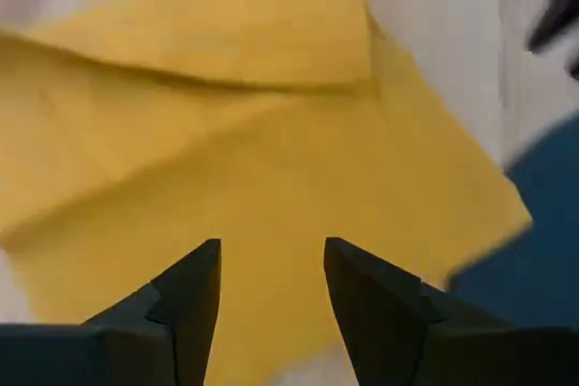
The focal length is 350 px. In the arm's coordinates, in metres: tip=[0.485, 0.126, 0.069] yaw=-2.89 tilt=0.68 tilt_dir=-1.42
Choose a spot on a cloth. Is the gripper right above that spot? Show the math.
Cloth: at (181, 122)
Spot straight below the gripper: (255, 276)
Gap right in the picture ≈ -0.038 m
Gap up in the picture ≈ 0.080 m
Picture right, in the arm's axes = (cos(yaw), sin(yaw)) = (cos(-2.89), sin(-2.89)) = (-0.969, -0.249)
Picture up, in the arm's axes = (-sin(yaw), cos(yaw)) = (0.249, -0.969)
Move = gap right × picture right + gap up × picture up = -0.038 × (-0.969, -0.249) + 0.080 × (0.249, -0.969) = (0.057, -0.068) m
New position = tip + move = (0.485, 0.126) + (0.057, -0.068) = (0.542, 0.058) m
Distance to move = √(0.057² + (-0.068)²) = 0.089 m
Lined up (within 0.02 m)? 0.089 ≥ 0.02, so no
